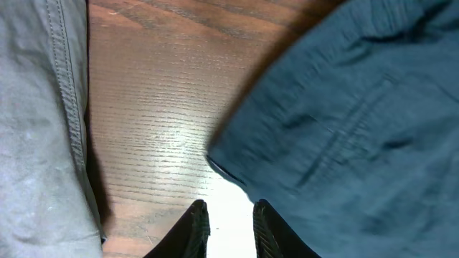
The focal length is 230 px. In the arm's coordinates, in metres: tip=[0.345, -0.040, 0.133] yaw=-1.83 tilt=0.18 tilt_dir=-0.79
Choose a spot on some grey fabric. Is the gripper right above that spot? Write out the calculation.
Grey fabric: at (50, 223)
Where the gripper would land: (217, 121)
Offset right in the picture ≈ -0.156 m
Offset up in the picture ≈ -0.087 m
Picture right, in the arm's axes = (cos(yaw), sin(yaw)) = (cos(-1.83), sin(-1.83)) = (-0.256, -0.967)
Picture up, in the arm's axes = (-sin(yaw), cos(yaw)) = (0.967, -0.256)
Move = offset right · picture right + offset up · picture up = -0.156 · (-0.256, -0.967) + (-0.087) · (0.967, -0.256) = (-0.044, 0.173) m
Goal = tip + move = (0.345, -0.040) + (-0.044, 0.173) = (0.301, 0.133) m
Length of the move = √((-0.044)² + 0.173²) = 0.179 m
Lined up (within 0.02 m)? 0.179 ≥ 0.02, so no
